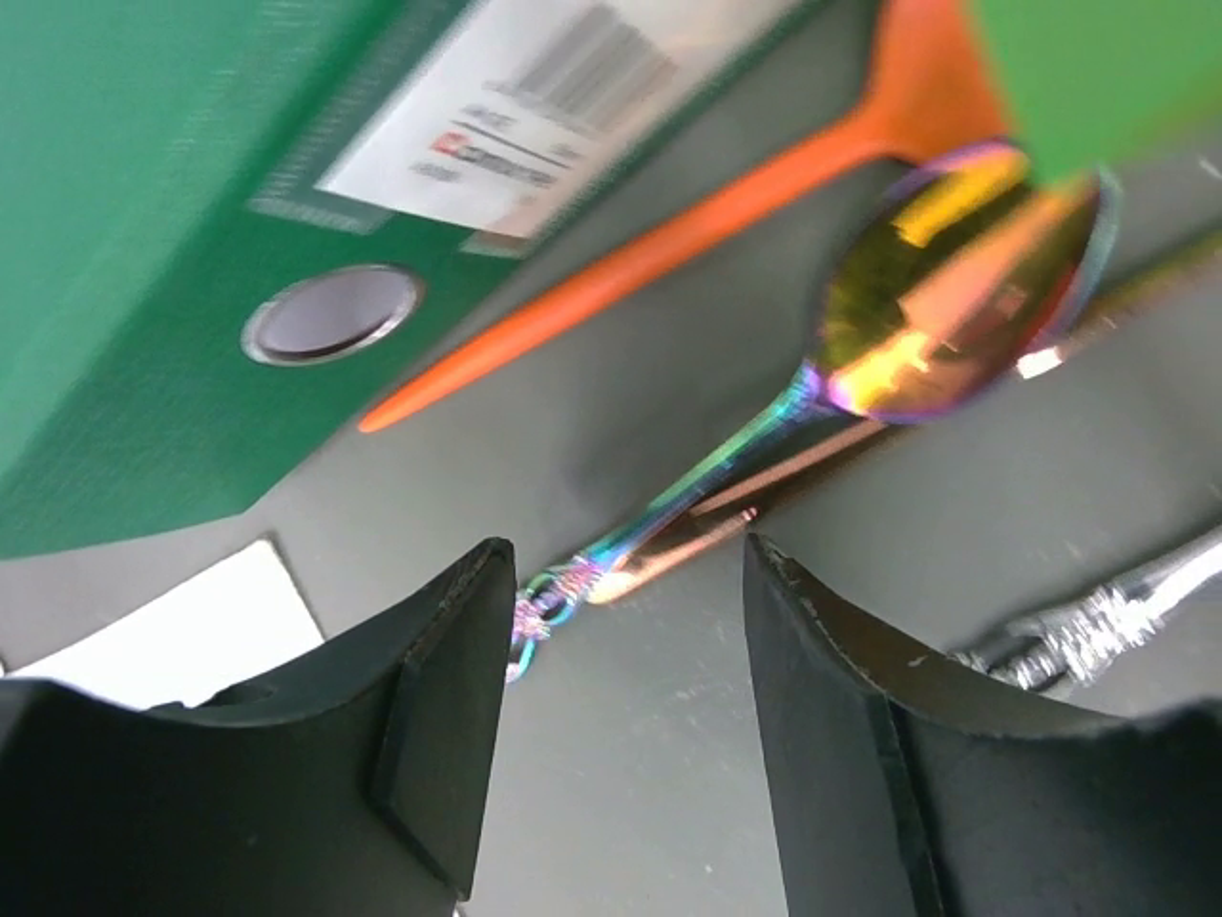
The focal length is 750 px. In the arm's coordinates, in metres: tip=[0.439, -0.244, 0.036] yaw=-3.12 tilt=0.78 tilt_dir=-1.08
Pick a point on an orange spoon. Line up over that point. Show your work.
Orange spoon: pixel (930, 104)
Going straight down, the gripper lands at: (647, 541)
Gap right in the image ≈ 0.052 m
Gap up in the image ≈ 0.078 m
Image right, in the arm's axes = (cos(yaw), sin(yaw)) = (cos(-3.12), sin(-3.12)) = (-1.000, -0.022)
Image up, in the arm's axes = (-sin(yaw), cos(yaw)) = (0.022, -1.000)
Move = gap right * image right + gap up * image up = 0.052 * (-1.000, -0.022) + 0.078 * (0.022, -1.000) = (-0.050, -0.079) m
Goal = tip + move = (0.439, -0.244) + (-0.050, -0.079) = (0.389, -0.323) m
Distance to move = sqrt((-0.050)^2 + (-0.079)^2) = 0.093 m
Lined up to begin with (within 0.02 m)? 0.093 >= 0.02, so no
